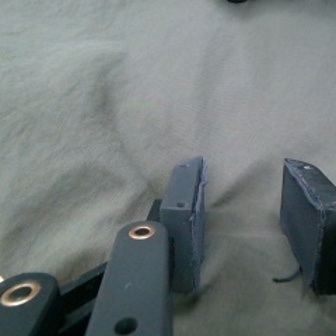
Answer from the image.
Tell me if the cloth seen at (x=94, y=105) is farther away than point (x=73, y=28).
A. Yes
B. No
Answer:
B
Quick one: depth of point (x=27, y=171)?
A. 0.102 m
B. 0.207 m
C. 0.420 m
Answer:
A
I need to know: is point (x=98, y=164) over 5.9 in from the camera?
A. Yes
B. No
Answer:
B
